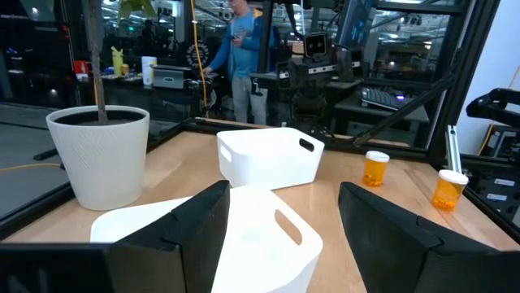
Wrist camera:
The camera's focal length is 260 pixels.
depth of the white plastic bin at (264, 159) ... 46 cm
